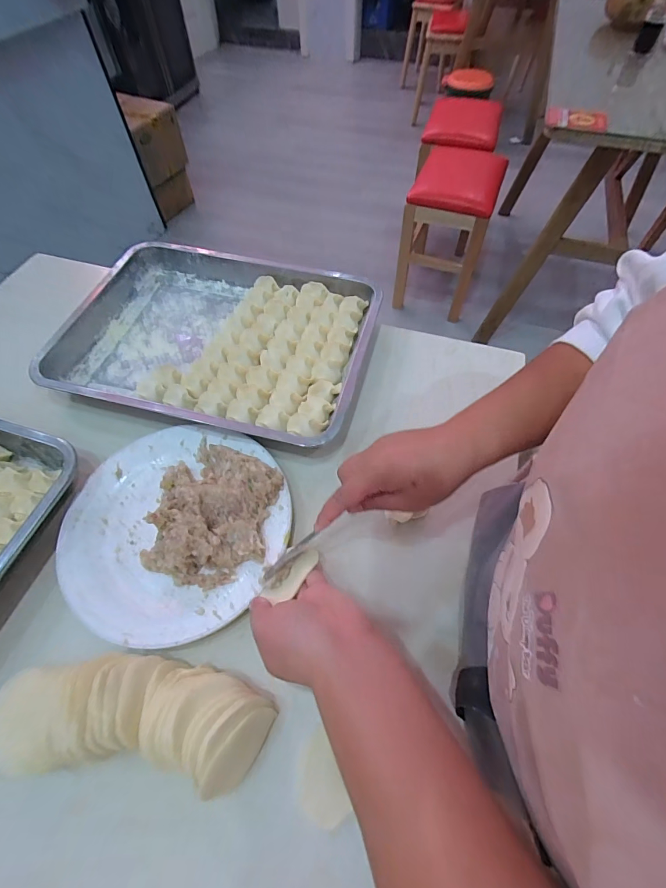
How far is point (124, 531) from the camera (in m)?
0.37
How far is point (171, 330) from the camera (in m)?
0.50
